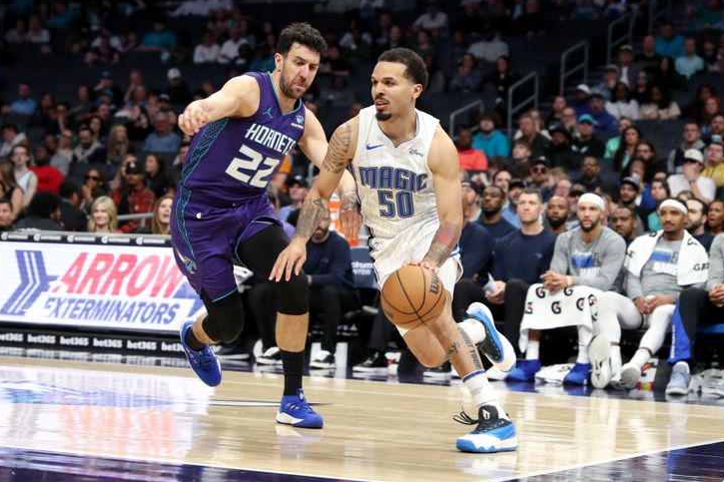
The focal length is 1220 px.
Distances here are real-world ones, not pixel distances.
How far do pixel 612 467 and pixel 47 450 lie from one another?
2268 millimetres

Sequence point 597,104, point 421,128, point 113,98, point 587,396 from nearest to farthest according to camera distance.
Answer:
point 421,128, point 587,396, point 597,104, point 113,98

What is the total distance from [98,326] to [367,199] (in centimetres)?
603

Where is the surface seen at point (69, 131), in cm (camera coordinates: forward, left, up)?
(1715, 412, 155)

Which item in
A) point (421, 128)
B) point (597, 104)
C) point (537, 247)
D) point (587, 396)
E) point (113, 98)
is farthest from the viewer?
point (113, 98)

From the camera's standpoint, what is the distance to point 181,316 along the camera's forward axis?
10.9 m

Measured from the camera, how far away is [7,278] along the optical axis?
11754 millimetres

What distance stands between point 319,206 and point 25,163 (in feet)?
33.2

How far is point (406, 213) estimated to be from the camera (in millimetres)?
5807

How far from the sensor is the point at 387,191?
226 inches

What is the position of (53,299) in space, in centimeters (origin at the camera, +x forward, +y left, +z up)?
(1151, 292, -56)

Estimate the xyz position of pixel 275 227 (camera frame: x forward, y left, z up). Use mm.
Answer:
(6345, 452, 73)

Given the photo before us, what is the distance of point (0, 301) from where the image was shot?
38.5ft

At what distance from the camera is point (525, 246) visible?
10.5 m

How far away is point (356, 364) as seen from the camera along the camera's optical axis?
11.2 metres

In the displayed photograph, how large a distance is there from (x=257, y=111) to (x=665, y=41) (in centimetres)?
1131

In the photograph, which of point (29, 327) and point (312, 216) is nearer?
point (312, 216)

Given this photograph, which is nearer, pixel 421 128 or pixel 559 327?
pixel 421 128

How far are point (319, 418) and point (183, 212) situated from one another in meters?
1.33

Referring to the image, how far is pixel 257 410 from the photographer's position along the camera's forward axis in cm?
681

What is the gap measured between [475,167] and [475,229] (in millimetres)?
3305

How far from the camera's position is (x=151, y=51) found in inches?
810
